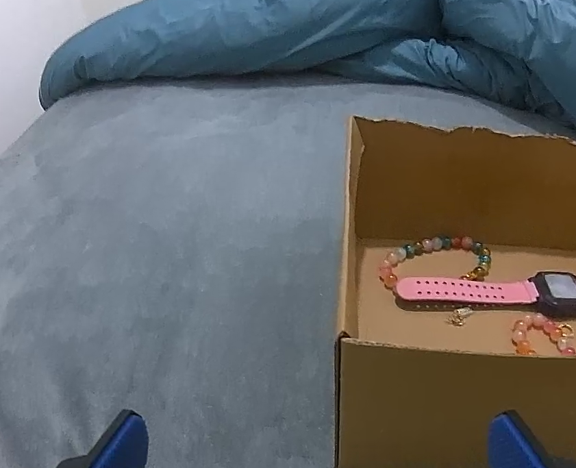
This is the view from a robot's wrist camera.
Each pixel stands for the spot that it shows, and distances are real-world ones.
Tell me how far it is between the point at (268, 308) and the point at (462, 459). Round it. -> around 17 cm
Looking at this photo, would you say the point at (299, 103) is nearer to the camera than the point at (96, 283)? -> no
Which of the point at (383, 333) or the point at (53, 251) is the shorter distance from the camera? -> the point at (383, 333)
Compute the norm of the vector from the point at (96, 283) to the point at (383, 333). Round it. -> around 24 cm
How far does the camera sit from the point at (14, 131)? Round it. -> around 142 cm
